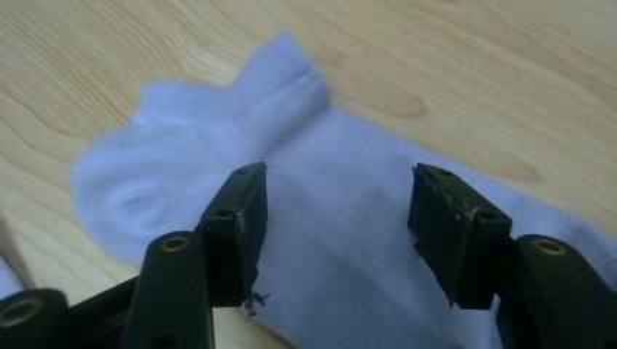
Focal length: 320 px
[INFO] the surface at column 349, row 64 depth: 0.139 m.
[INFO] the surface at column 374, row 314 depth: 0.090 m.
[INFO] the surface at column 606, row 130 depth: 0.129 m.
